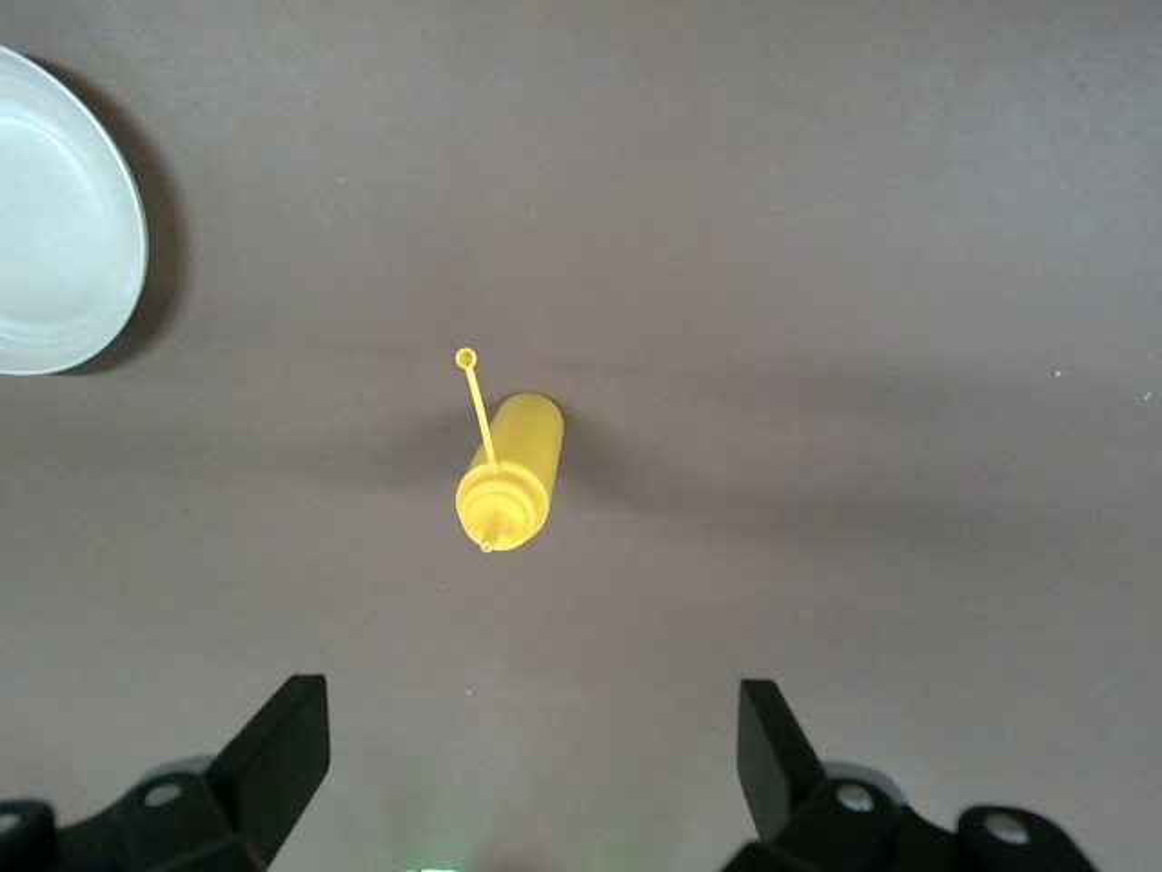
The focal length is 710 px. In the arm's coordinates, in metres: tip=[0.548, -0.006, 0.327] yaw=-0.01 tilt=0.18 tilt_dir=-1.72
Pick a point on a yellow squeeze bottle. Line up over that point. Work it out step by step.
Yellow squeeze bottle: at (505, 485)
Spot straight below the gripper: (576, 385)
Gap right in the picture: about -0.032 m
Gap up in the picture: about -0.017 m
Picture right, in the arm's axes = (cos(yaw), sin(yaw)) = (cos(-0.01), sin(-0.01)) = (1.000, -0.010)
Picture up, in the arm's axes = (-sin(yaw), cos(yaw)) = (0.010, 1.000)
Move = gap right * picture right + gap up * picture up = -0.032 * (1.000, -0.010) + (-0.017) * (0.010, 1.000) = (-0.032, -0.017) m
Goal = tip + move = (0.548, -0.006) + (-0.032, -0.017) = (0.516, -0.023) m
Distance to move = sqrt((-0.032)^2 + (-0.017)^2) = 0.036 m
Already lined up (within 0.02 m)? 0.036 >= 0.02, so no
